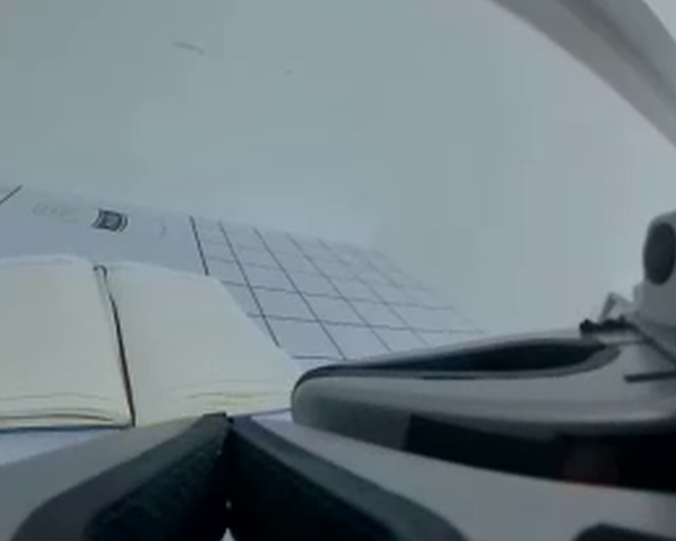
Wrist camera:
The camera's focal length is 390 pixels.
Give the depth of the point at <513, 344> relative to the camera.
13.4 cm
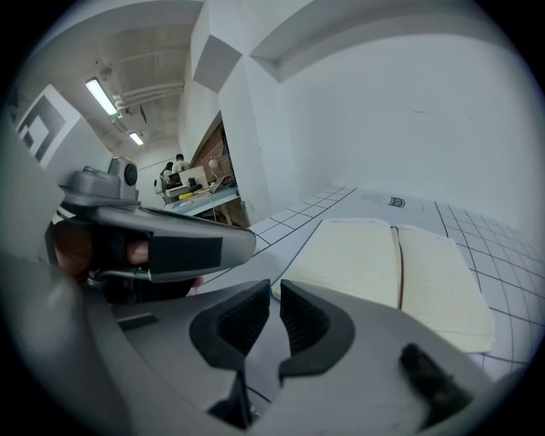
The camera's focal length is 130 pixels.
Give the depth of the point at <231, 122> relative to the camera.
65.8 cm
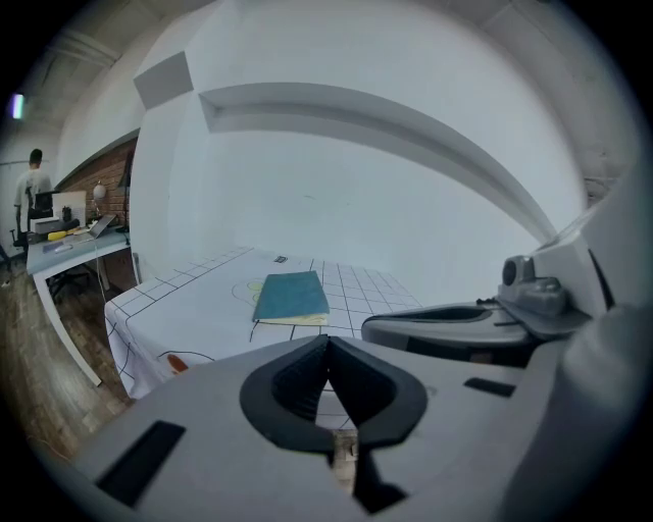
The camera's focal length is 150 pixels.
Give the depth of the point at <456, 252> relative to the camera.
73.2 cm
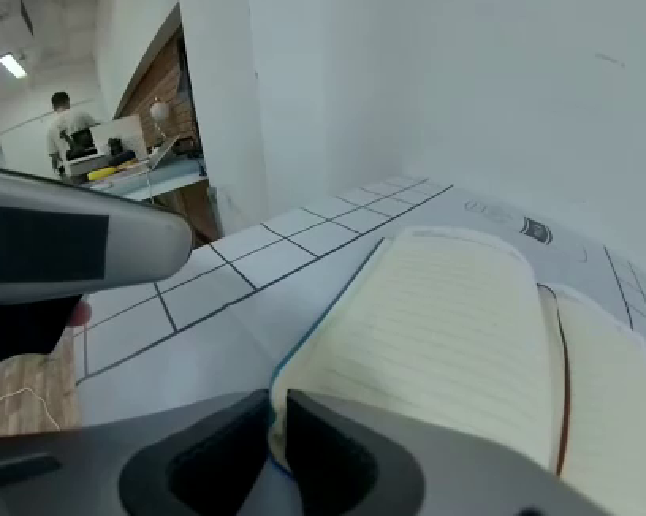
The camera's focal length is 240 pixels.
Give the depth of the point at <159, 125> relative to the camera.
128.0 cm
